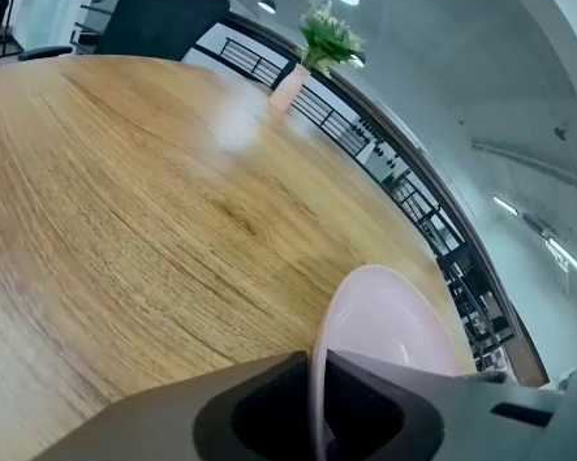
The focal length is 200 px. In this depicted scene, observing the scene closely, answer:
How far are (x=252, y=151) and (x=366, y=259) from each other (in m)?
0.202

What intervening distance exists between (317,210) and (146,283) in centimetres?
19.8

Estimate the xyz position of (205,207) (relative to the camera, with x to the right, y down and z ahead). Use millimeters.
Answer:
(-60, -17, 139)

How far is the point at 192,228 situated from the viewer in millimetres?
121

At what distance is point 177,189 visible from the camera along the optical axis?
133 mm

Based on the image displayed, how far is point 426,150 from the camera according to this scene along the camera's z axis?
443.1 centimetres

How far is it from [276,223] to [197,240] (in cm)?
7.6

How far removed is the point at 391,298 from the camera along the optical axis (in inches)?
6.49

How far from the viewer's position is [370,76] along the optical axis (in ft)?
13.206

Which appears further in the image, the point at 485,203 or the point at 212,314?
the point at 485,203

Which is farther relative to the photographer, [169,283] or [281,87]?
[281,87]

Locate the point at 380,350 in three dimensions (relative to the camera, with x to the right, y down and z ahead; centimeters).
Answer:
(7.5, 9.9, 13.2)

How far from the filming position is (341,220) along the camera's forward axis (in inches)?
10.70

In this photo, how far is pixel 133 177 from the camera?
11.6cm

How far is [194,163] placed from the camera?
0.162m

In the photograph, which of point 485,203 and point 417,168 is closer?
point 417,168

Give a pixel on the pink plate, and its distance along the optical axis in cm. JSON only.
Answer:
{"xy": [394, 323], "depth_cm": 15.5}

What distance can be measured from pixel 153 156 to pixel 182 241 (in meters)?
0.082
